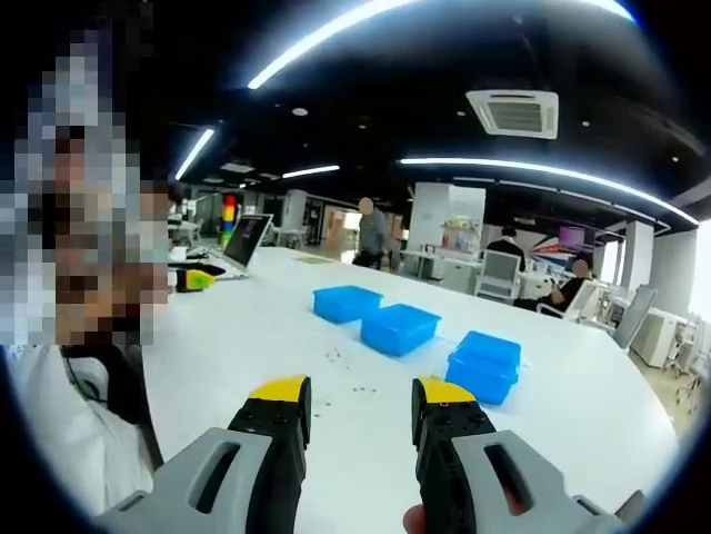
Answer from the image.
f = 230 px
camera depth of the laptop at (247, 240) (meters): 0.894
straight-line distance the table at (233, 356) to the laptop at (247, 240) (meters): 0.668
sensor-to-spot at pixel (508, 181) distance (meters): 3.995
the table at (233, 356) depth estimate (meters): 0.336
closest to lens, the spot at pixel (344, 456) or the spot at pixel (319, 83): spot at pixel (344, 456)
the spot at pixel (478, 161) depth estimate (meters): 3.211
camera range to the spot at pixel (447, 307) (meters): 0.819
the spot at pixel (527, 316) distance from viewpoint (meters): 0.779
